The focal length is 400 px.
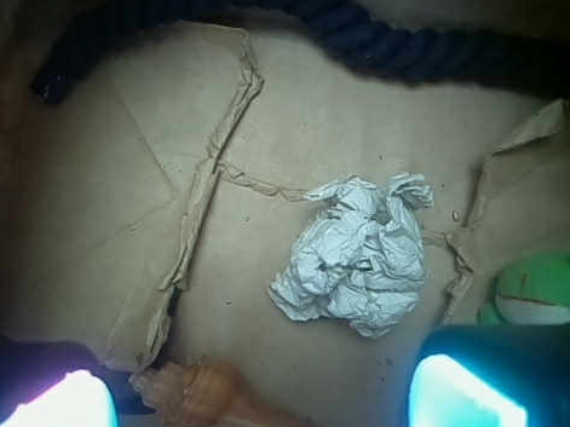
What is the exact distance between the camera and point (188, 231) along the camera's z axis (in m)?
0.170

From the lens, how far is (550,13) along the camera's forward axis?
15.3 cm

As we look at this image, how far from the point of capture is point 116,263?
0.548ft

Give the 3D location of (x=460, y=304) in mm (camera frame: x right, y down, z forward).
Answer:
(72, 37, 167)

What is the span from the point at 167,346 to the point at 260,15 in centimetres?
15.4

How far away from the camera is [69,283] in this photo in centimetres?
16.4

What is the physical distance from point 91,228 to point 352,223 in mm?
114

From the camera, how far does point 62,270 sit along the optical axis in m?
0.165

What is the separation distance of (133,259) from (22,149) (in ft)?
0.250

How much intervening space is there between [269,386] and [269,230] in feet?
0.216

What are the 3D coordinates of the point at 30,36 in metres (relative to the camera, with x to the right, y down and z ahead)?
(-0.115, -0.082, 0.168)

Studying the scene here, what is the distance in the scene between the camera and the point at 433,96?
0.177 m

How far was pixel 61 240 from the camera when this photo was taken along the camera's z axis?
0.548 ft

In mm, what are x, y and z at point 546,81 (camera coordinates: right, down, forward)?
(108, -54, 168)

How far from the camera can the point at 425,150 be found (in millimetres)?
176

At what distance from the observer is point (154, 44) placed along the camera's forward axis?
0.601ft

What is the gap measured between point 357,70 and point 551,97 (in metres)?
0.082

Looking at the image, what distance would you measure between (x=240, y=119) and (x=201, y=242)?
0.058m
